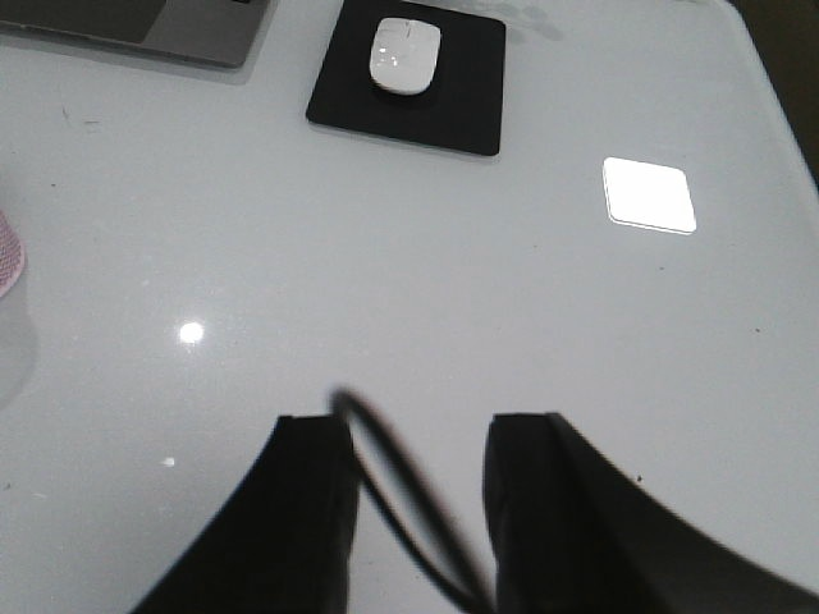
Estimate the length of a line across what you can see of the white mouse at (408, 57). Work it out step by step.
Physical size ~ 5.7 cm
Endpoints: (371, 50), (435, 62)
Size in pixels = sqrt((435 - 371)**2 + (62 - 50)**2) = 65 px
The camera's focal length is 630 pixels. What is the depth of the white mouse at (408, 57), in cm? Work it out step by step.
Depth = focal length * physical size / size in pixels = 630 * 5.7 / 65 = 55.2 cm
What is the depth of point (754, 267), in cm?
49.4
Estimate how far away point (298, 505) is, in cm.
8.3
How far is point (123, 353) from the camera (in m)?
0.377
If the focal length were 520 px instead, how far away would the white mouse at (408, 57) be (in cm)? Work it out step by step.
Depth = focal length * physical size / size in pixels = 520 * 5.7 / 65 = 45.6 cm
